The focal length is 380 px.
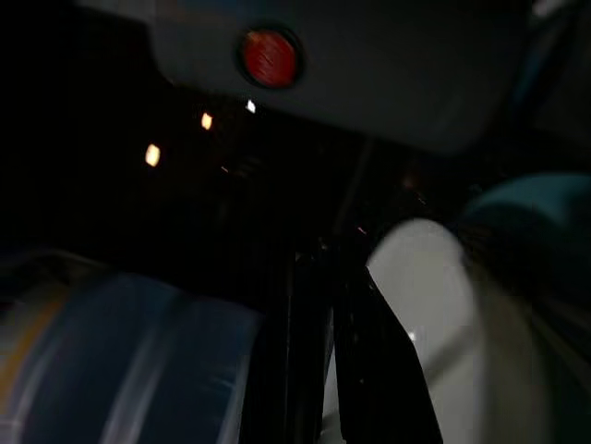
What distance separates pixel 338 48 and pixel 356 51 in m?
0.01

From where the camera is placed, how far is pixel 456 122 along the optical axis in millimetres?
253

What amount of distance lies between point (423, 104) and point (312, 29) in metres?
0.09

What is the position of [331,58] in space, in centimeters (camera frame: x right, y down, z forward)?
(2.2, -9.9, 23.9)

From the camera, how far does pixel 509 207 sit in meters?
0.18

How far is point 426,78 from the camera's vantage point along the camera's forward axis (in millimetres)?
242

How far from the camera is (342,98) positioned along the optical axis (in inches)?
9.95

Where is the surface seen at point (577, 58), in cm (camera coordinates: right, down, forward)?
(17.1, -9.5, 22.9)

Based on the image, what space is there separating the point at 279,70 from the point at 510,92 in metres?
0.16

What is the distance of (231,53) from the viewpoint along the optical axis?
24.4 cm

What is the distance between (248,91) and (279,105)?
0.075ft

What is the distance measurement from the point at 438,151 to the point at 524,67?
77 mm

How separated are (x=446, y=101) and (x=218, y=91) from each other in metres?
0.15

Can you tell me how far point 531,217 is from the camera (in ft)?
0.54

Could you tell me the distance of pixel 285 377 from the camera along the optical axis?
0.211ft

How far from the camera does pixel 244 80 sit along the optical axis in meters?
0.25

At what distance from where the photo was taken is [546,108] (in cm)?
23.9

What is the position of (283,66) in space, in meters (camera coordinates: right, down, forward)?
(-0.009, -0.096, 0.244)
